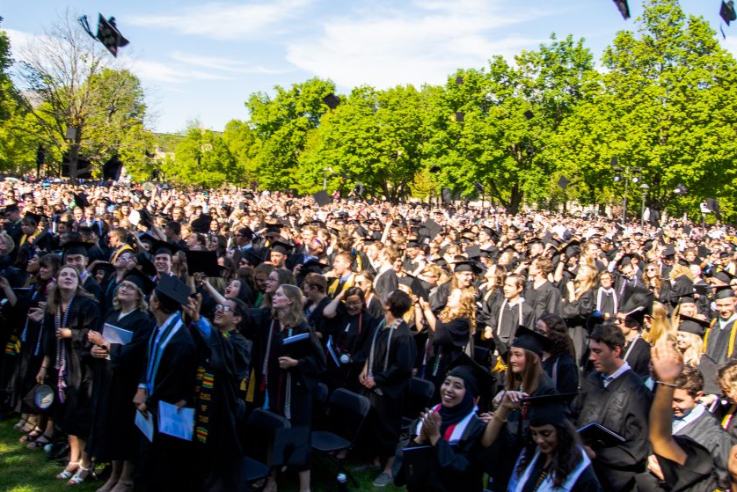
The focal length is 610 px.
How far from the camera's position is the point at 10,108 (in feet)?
139

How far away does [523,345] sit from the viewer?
4007 mm

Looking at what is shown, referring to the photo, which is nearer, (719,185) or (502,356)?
(502,356)

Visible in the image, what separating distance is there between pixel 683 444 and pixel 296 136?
57796 mm

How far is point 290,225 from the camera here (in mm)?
16316

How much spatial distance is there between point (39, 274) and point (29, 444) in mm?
1756

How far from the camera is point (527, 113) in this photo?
43.3 meters

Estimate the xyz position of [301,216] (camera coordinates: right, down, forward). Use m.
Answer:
(-2.49, -1.09, 22.63)

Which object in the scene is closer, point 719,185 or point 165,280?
point 165,280

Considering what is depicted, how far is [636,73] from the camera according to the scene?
35714 mm

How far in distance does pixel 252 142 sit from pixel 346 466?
67.4m

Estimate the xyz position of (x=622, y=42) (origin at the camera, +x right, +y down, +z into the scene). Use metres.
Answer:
(15.20, -12.19, 36.51)

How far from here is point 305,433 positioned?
559cm

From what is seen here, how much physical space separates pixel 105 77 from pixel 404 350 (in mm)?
40212

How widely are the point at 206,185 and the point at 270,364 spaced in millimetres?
65504

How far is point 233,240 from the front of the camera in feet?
43.0

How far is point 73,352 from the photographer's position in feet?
19.4

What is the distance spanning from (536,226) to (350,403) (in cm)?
2407

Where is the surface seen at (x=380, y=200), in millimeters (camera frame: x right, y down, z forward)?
(1075, -4205, 55858)

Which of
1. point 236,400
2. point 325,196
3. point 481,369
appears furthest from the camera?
point 325,196

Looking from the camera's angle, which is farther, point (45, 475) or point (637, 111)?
point (637, 111)

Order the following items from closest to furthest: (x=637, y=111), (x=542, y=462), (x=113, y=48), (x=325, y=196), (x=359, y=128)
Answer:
(x=542, y=462), (x=113, y=48), (x=325, y=196), (x=637, y=111), (x=359, y=128)

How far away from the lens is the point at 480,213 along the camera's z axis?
3821 centimetres
